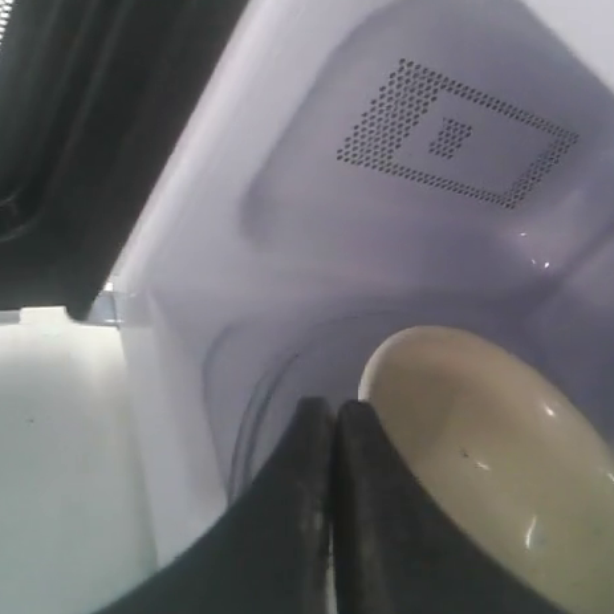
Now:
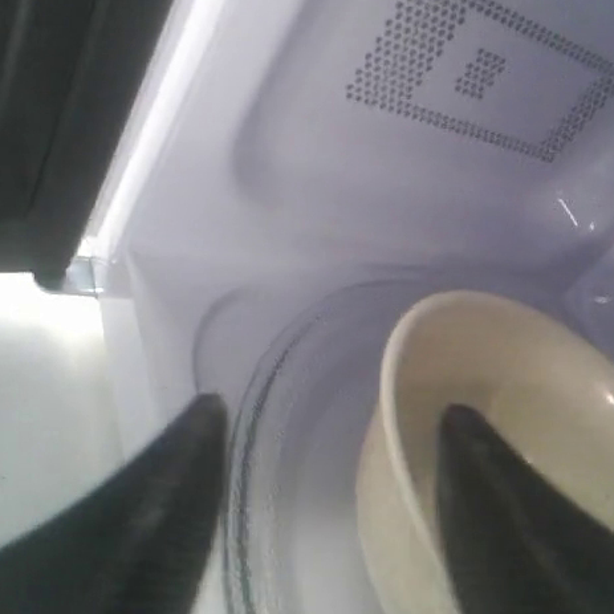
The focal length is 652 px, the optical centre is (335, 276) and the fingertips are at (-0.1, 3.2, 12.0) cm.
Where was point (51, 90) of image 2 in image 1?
[98, 159]
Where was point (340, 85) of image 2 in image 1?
[331, 150]
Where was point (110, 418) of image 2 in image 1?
[129, 430]
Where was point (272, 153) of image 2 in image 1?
[274, 206]
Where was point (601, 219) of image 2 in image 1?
[556, 258]
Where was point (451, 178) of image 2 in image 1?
[426, 223]
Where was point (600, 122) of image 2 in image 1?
[555, 175]
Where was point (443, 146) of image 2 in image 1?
[420, 196]
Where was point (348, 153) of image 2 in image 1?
[337, 203]
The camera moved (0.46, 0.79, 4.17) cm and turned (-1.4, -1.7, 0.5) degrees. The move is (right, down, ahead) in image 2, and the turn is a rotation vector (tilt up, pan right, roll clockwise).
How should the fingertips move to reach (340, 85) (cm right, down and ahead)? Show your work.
In image 1: (331, 150)
Lens distortion: small
Corrected for the turn = (331, 150) rotated by (1.4, 1.7, -0.5) degrees = (349, 133)
Shift in y = 133 − 85 = 48 px
Pixels from centre = 133 − 276 = -143 px
Depth = (focal length × move down − pixels from centre × move ahead) ÷ shift = (652 × 0.79 − (-143) × 4.17) ÷ 48 = (515.08 − (-596.31)) ÷ 48 = 1111.39 ÷ 48 = 23.2 cm
Right of the camera = (x − centre x) × depth ÷ focal length = (340 − 335) × 23.2 ÷ 652 = 0.2 cm
Down from the camera = (y − centre y) × depth ÷ focal length = (85 − 276) × 23.2 ÷ 652 = -6.8 cm
From the fingertips = (right, down, depth) − fingertips = (0.2, -6.8, 23.2) − (-0.1, 3.2, 12.0) = (0.3, -10.0, 11.2) cm
Between the fingers? no
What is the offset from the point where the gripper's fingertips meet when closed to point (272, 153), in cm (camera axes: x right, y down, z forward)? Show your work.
In image 1: (274, 206)
Lens distortion: small
Corrected for the turn = (274, 206) rotated by (1.4, 1.7, -0.5) degrees = (293, 190)
Shift in y = 190 − 153 = 37 px
Pixels from centre = 190 − 276 = -86 px
Depth = (focal length × move down − pixels from centre × move ahead) ÷ shift = (652 × 0.79 − (-86) × 4.17) ÷ 37 = (515.08 − (-358.62)) ÷ 37 = 873.7 ÷ 37 = 23.6 cm
Right of the camera = (x − centre x) × depth ÷ focal length = (272 − 335) × 23.6 ÷ 652 = -2.3 cm
Down from the camera = (y − centre y) × depth ÷ focal length = (153 − 276) × 23.6 ÷ 652 = -4.5 cm
From the fingertips = (right, down, depth) − fingertips = (-2.3, -4.5, 23.6) − (-0.1, 3.2, 12.0) = (-2.2, -7.7, 11.6) cm
Between the fingers? no
